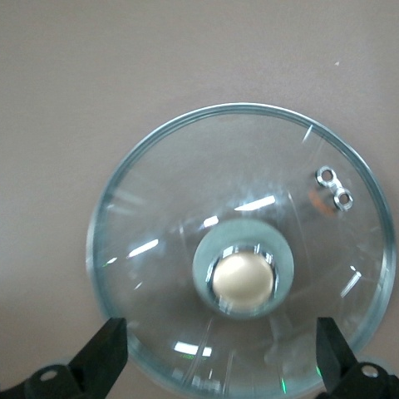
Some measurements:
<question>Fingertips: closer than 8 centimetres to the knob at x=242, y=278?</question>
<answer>Yes</answer>
